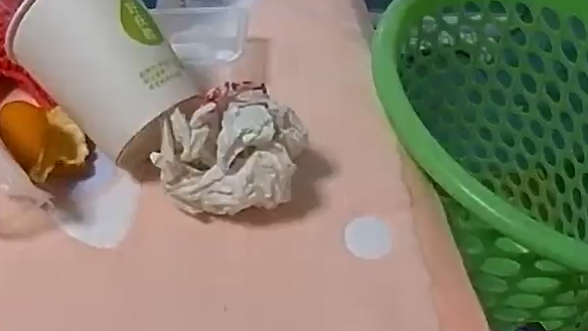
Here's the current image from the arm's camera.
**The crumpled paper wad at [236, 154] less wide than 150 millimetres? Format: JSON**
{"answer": true}

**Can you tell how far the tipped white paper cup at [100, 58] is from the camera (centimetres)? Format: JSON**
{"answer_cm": 26.9}

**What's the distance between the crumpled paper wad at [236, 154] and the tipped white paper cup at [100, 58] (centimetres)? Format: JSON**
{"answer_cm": 7.5}

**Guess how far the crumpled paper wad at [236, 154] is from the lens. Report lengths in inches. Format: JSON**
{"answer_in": 10.2}

